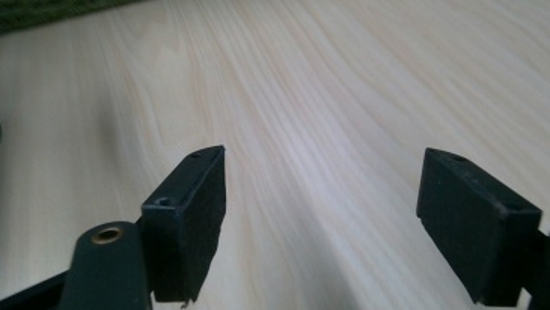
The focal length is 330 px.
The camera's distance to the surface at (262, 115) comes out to 0.208 m.
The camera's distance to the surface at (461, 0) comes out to 0.268 m.
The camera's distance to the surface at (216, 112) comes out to 0.212 m.
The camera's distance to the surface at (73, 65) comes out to 0.244 m.
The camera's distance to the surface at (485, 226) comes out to 0.068 m.
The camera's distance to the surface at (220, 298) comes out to 0.151 m.
